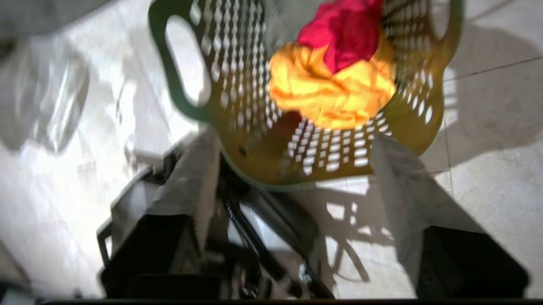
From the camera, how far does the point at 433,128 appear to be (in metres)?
0.311

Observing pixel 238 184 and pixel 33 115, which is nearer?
pixel 238 184

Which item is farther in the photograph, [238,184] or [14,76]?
[14,76]

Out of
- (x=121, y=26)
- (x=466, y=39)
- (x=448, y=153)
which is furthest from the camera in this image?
(x=121, y=26)

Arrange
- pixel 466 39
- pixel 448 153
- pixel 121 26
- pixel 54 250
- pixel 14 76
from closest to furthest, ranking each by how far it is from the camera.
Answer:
1. pixel 466 39
2. pixel 448 153
3. pixel 121 26
4. pixel 14 76
5. pixel 54 250

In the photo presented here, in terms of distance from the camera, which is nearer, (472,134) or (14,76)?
(472,134)

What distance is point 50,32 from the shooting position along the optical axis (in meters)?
0.748

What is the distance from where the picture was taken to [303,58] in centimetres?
47.8

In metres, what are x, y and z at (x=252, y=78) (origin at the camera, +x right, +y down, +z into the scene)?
(-0.038, -0.133, 0.498)

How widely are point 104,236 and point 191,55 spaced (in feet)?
1.613

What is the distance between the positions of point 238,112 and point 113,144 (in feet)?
2.076

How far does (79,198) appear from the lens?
40.14 inches

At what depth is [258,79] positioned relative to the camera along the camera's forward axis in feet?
1.713

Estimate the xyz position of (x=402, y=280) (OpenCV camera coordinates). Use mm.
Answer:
(364, 364, 770)

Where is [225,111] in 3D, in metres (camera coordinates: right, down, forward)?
(-0.069, -0.059, 0.402)

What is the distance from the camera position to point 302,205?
2.522 ft

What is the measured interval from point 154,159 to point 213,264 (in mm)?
422

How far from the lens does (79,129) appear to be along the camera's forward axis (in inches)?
34.90

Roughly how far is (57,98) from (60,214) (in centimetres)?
51.3

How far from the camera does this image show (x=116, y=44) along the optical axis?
2.407 ft

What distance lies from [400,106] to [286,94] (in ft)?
0.629

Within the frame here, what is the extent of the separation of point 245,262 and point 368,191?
0.354 meters

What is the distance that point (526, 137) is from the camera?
1.817 ft
